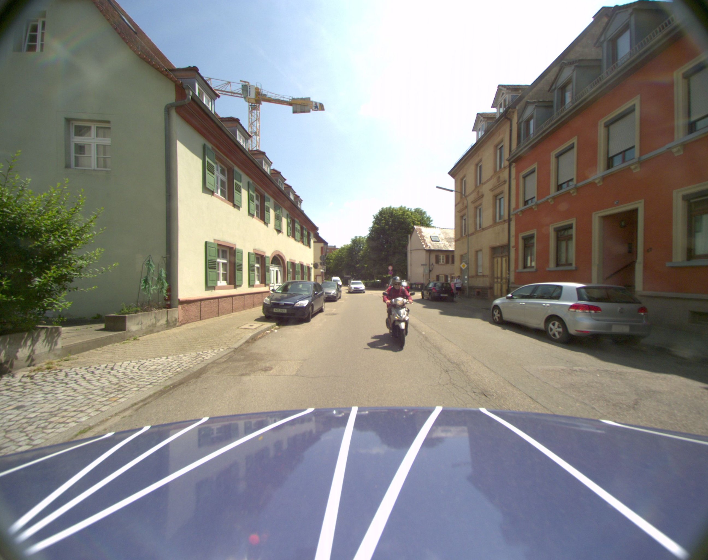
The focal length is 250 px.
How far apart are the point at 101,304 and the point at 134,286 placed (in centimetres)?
103

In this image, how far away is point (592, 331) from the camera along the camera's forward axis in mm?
5282

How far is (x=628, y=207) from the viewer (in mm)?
8103

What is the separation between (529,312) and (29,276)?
1038 cm

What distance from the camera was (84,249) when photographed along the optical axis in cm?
467

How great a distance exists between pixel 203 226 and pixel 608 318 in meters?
11.5

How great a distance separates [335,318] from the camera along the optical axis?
10.7 meters

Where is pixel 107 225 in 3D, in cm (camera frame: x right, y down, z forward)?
(-709, -163, 711)

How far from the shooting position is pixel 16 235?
3.68 m

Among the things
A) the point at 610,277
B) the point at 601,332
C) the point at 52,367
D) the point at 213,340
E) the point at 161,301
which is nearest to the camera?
the point at 52,367

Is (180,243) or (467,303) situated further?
(467,303)

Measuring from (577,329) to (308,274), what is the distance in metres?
21.6

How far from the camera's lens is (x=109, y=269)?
23.5ft

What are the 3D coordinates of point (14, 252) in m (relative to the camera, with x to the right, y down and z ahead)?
(-5.11, -0.45, 3.73)

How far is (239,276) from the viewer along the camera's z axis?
10.9 meters

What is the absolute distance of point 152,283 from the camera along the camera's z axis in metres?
7.27

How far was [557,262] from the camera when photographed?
36.9 ft

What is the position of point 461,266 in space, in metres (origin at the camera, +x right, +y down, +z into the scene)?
(8.29, -1.25, 19.47)

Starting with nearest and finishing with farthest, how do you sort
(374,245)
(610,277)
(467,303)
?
1. (610,277)
2. (467,303)
3. (374,245)

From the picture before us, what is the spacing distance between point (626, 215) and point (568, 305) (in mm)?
6548

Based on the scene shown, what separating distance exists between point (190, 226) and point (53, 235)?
3957 mm

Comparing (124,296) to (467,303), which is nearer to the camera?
(124,296)
